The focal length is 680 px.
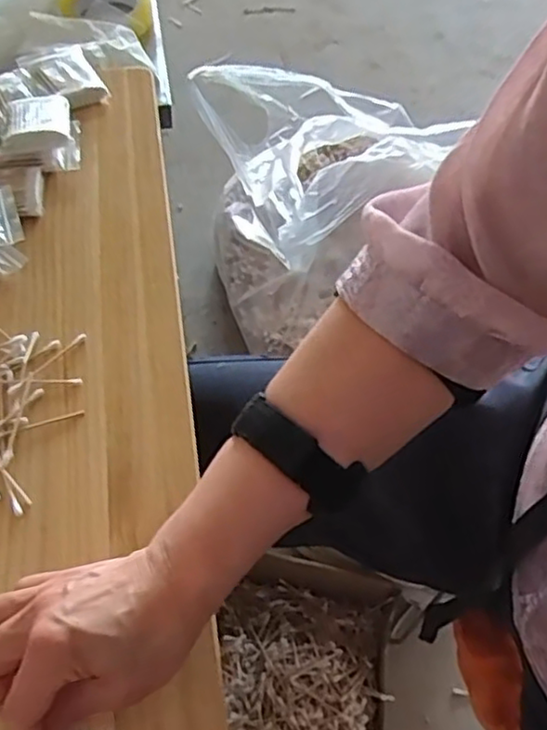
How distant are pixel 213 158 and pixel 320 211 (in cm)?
64.0

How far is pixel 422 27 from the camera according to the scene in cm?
157.8

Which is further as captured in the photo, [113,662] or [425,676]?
[425,676]

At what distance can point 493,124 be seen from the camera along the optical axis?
298 millimetres

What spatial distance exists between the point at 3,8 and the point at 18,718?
0.766 m

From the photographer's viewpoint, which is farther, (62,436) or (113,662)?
(62,436)

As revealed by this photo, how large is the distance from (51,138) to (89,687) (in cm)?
44.6

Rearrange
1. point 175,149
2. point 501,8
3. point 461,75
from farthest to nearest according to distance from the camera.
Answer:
point 501,8 → point 461,75 → point 175,149

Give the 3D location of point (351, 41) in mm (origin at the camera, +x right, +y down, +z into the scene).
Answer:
(165, -704, 1544)

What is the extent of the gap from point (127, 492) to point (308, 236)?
45.1 cm

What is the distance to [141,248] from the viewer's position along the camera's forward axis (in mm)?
556

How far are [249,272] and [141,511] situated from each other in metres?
0.638

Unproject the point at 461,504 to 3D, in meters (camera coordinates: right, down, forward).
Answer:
(0.115, 0.088, 0.434)

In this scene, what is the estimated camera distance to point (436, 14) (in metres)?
1.610

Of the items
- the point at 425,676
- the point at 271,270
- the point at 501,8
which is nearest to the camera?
the point at 425,676

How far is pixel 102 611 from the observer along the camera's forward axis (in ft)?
1.042

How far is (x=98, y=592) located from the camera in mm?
327

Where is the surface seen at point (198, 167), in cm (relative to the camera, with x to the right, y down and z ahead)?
(-14.9, -38.1, 133.0)

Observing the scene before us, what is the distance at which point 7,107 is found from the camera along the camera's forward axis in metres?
0.597

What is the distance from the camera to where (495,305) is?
31.2cm

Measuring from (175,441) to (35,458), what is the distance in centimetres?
9.4

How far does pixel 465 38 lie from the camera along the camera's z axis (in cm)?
156.9

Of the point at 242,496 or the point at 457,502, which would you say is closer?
the point at 242,496
